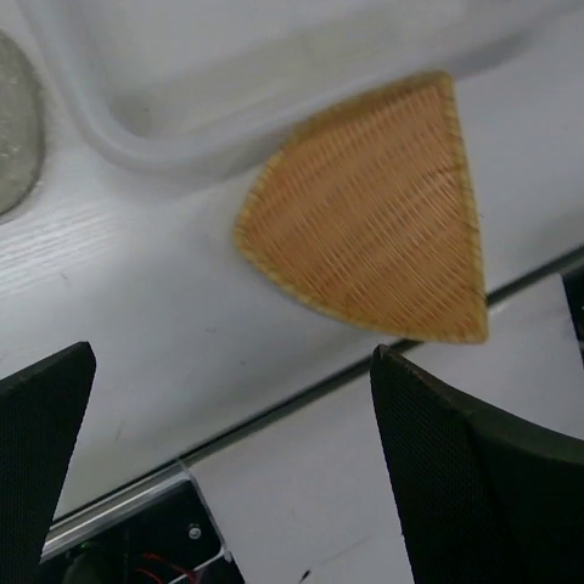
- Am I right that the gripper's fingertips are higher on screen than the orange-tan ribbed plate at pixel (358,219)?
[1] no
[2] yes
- 1
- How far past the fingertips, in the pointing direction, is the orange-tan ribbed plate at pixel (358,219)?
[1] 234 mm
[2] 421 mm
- 1
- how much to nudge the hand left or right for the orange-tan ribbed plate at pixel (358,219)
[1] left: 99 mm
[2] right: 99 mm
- 2
